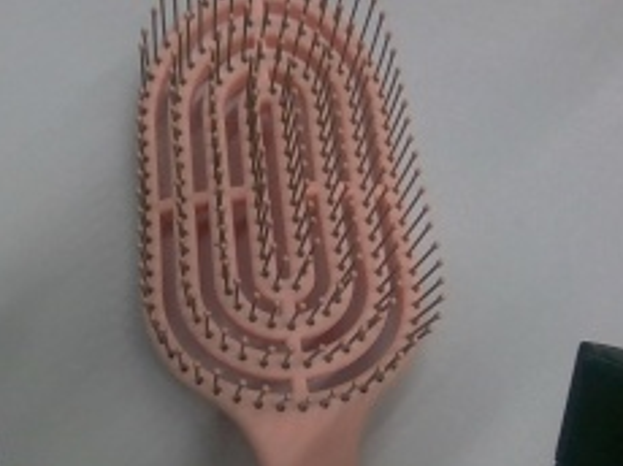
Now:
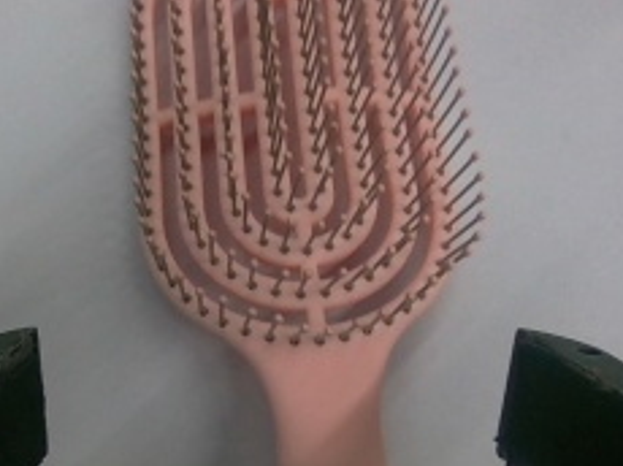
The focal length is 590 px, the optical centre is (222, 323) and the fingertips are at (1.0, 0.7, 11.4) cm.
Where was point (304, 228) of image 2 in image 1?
[289, 306]
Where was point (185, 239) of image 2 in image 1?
[183, 315]
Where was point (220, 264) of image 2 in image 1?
[215, 338]
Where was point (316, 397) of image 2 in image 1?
[300, 458]
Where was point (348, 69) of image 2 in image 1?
[326, 166]
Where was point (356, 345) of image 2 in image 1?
[335, 411]
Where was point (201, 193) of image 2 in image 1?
[197, 274]
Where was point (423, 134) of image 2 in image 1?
[393, 223]
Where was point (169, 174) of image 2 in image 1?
[168, 256]
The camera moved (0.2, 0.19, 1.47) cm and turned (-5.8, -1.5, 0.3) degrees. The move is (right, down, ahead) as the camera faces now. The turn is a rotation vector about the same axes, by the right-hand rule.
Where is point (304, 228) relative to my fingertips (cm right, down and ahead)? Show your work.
In image 1: (289, 306)
Lens distortion: small
Without the rotation = (289, 306) rotated by (5.8, 1.5, -0.3) degrees = (305, 245)
Disparity in y = 245 - 228 = 17 px
Pixels from centre = 245 - 323 = -78 px
Depth = (focal length * move down - pixels from centre * move ahead) / disparity = (590 * 0.19 - (-78) * 1.47) / 17 = (112.1 - (-114.66)) / 17 = 226.76 / 17 = 13.3 cm
Right of the camera = (x - centre x) * depth / focal length = (304 - 222) * 13.3 / 590 = 1.8 cm
Down from the camera = (y - centre y) * depth / focal length = (228 - 323) * 13.3 / 590 = -2.1 cm
Offset = (right, down, depth) - fingertips = (1.8, -2.1, 13.3) - (1.0, 0.7, 11.4) = (0.8, -2.8, 1.9) cm
Would closing now pinch that exact spot? no
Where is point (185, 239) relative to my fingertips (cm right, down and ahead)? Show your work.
In image 1: (183, 315)
Lens distortion: small
Without the rotation = (183, 315) rotated by (5.8, 1.5, -0.3) degrees = (198, 255)
Disparity in y = 255 - 239 = 16 px
Pixels from centre = 255 - 323 = -68 px
Depth = (focal length * move down - pixels from centre * move ahead) / disparity = (590 * 0.19 - (-68) * 1.47) / 16 = (112.1 - (-99.96)) / 16 = 212.06 / 16 = 13.3 cm
Right of the camera = (x - centre x) * depth / focal length = (185 - 222) * 13.3 / 590 = -0.8 cm
Down from the camera = (y - centre y) * depth / focal length = (239 - 323) * 13.3 / 590 = -1.9 cm
Offset = (right, down, depth) - fingertips = (-0.8, -1.9, 13.3) - (1.0, 0.7, 11.4) = (-1.8, -2.6, 1.9) cm
Would closing now pinch that exact spot? no
